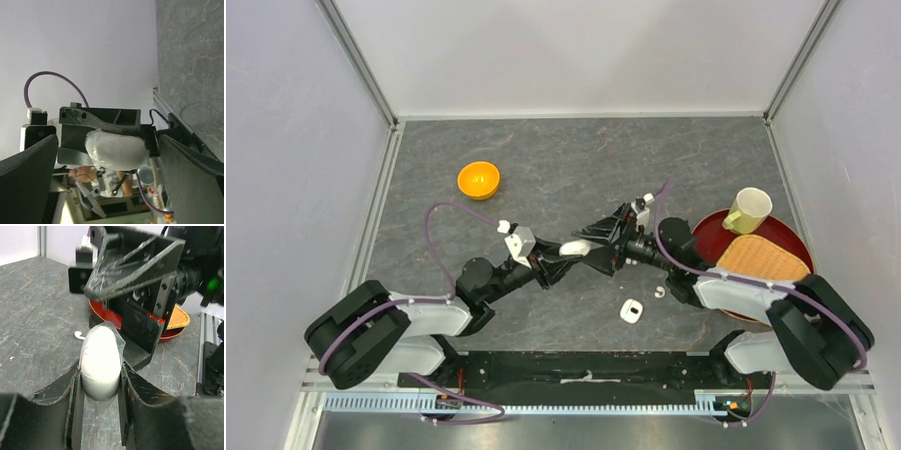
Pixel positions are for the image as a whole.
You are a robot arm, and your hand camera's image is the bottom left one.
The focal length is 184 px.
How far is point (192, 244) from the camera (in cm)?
19.5
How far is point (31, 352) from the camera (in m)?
0.370
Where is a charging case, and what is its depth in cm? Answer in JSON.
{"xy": [101, 354], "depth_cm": 10.6}
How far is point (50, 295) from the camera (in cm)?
55.4
